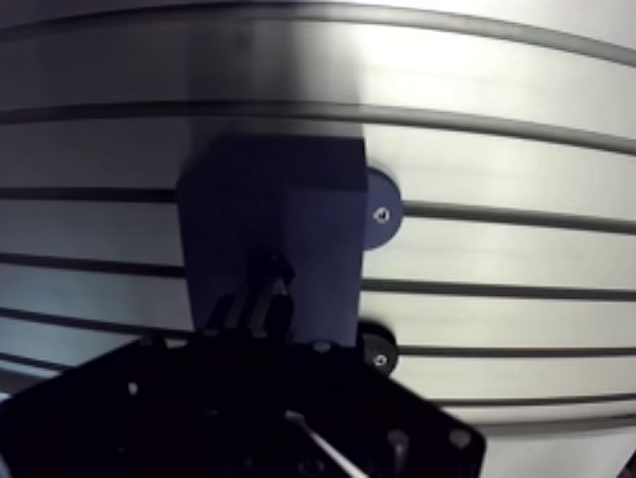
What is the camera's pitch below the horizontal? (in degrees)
61°
